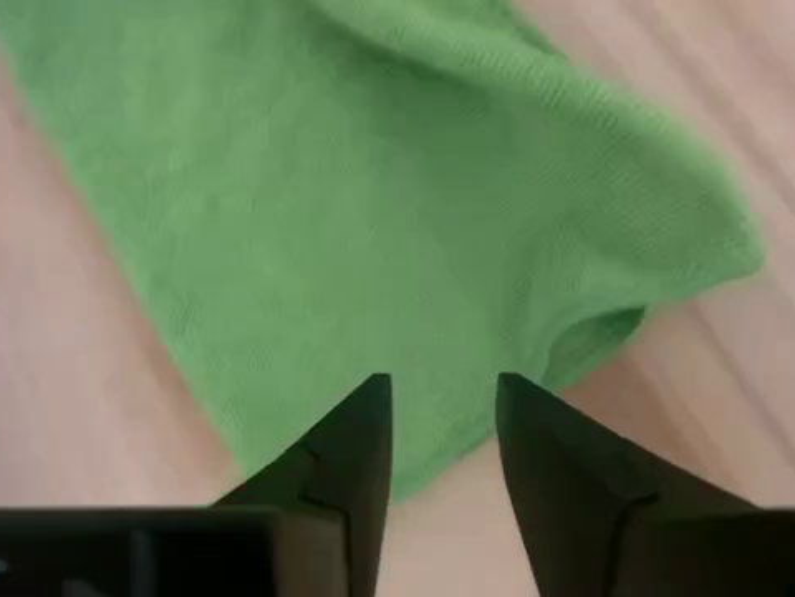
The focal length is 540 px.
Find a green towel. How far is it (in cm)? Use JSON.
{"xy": [396, 204], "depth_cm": 18.8}
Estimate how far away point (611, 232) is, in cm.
16.5
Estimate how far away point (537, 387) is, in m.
0.098
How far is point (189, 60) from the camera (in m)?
0.222
